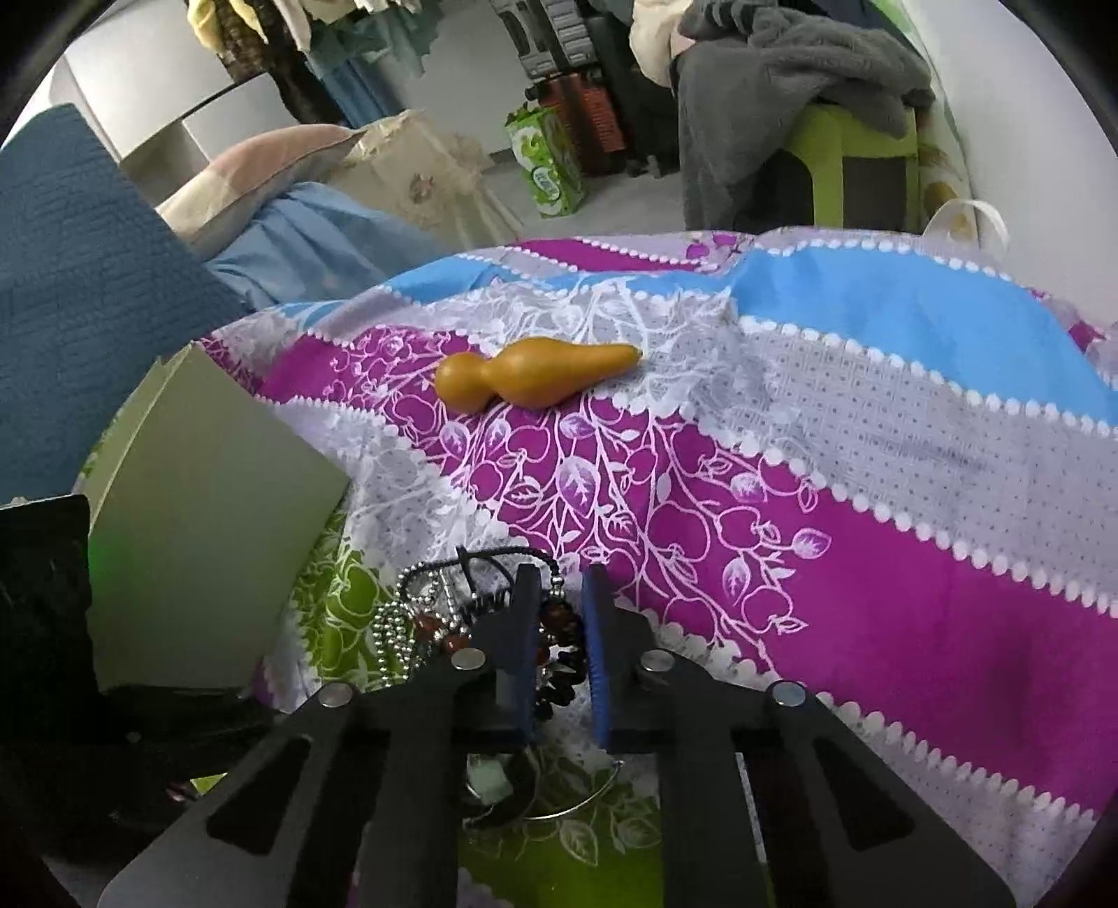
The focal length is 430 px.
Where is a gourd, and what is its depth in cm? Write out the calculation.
Pixel: (533, 373)
Edges: (535, 337), (540, 409)
Span in the image = √((540 - 535)² + (409 - 337)²) = 72 px
Real span ≈ 2.9 cm
Distance from the camera = focal length · real span / span in the image = 430 · 2.9 / 72 = 17.3 cm
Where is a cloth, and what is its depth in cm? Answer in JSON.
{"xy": [762, 487], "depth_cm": 12.8}
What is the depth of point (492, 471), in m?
0.166
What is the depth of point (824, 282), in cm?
14.3
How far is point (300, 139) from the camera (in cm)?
34.7
